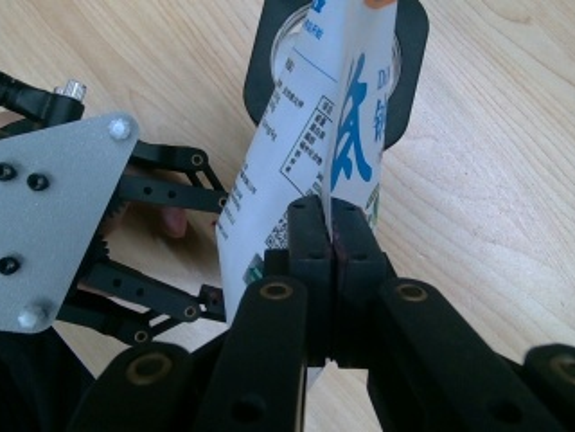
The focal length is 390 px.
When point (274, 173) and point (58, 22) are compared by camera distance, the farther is point (58, 22).
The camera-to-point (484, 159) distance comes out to twenty-five centimetres.
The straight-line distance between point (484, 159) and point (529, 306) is ten centimetres.
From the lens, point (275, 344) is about six centimetres away.
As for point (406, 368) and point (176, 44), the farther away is point (176, 44).
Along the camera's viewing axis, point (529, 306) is twenty-four centimetres out.
